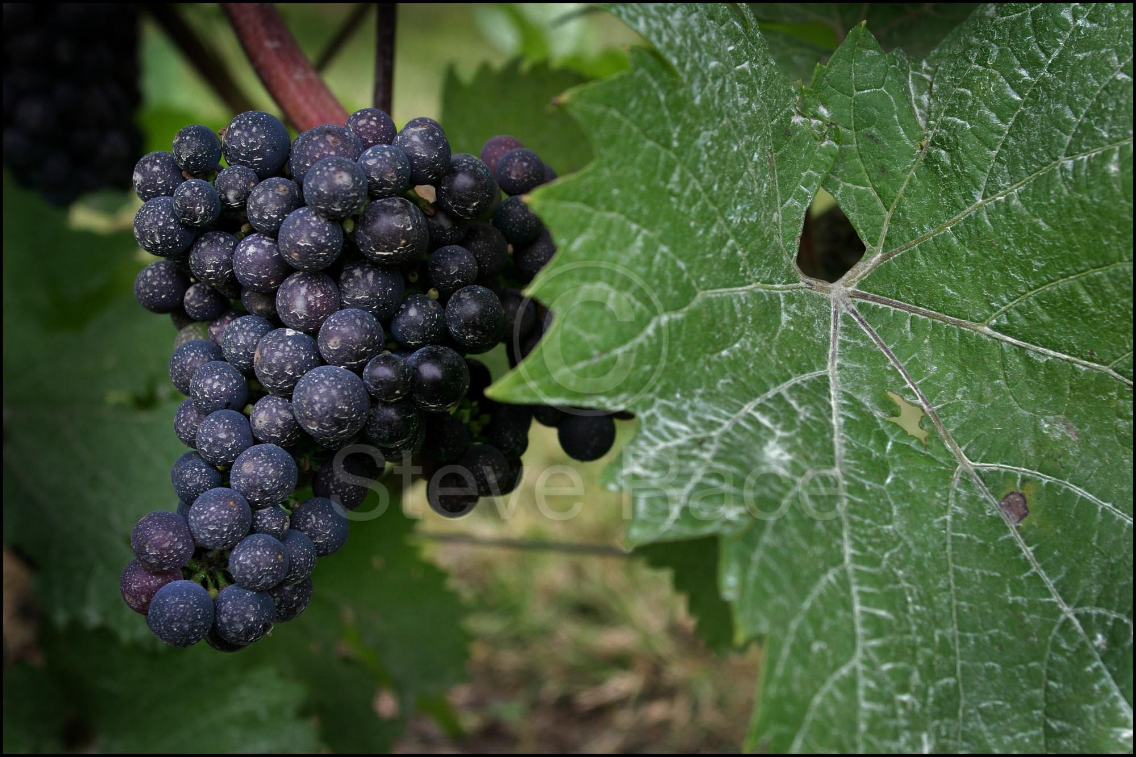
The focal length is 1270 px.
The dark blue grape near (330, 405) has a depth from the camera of 22.8cm.
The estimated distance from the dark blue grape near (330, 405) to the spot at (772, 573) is 8.5cm.
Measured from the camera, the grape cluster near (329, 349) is 23.3cm away.
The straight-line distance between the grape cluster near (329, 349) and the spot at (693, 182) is 7.4cm.
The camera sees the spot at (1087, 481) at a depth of 24.6cm.
